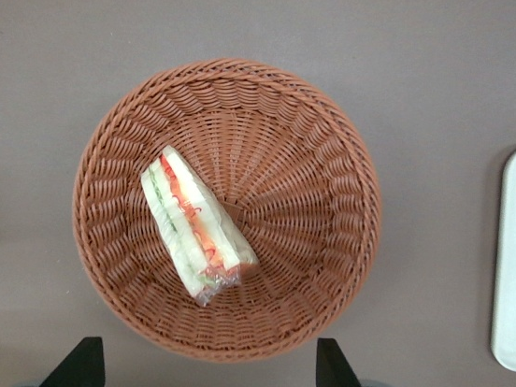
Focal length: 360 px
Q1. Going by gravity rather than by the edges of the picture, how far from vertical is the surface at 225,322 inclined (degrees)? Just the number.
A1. 30

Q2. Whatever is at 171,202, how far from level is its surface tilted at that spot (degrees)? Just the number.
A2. 44

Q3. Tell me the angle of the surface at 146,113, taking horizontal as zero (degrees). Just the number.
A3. 61

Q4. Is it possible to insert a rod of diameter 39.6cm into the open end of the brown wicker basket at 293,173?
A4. No

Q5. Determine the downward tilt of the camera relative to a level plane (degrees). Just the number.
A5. 82

